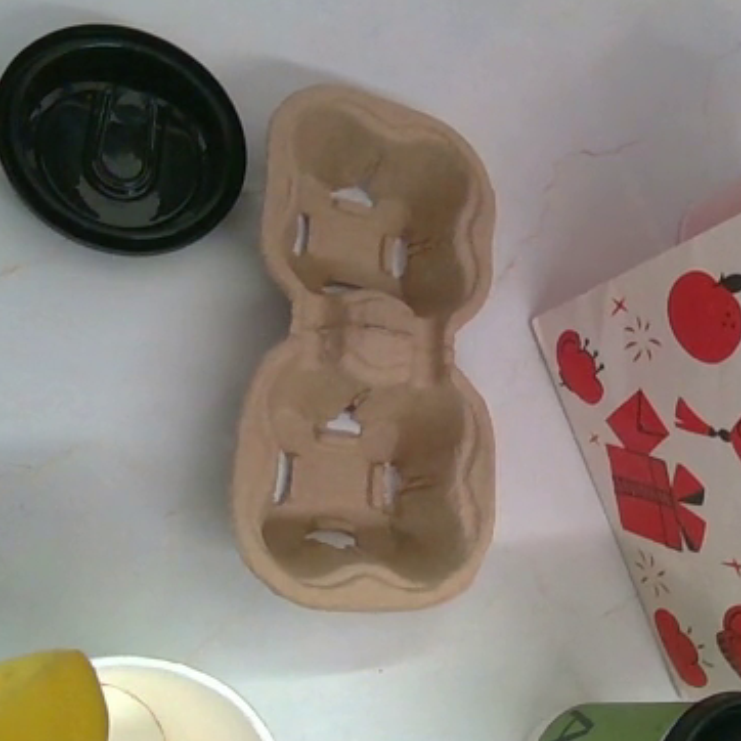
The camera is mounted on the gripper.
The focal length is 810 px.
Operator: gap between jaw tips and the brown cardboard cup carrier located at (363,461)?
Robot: approximately 0.260m
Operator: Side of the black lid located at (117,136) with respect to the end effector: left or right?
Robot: left
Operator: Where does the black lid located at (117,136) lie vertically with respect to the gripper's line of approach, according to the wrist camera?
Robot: 0.025m up
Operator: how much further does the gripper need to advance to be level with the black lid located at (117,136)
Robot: approximately 0.263m
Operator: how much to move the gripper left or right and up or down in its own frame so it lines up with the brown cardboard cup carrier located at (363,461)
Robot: 0.058m left, then 0.106m down
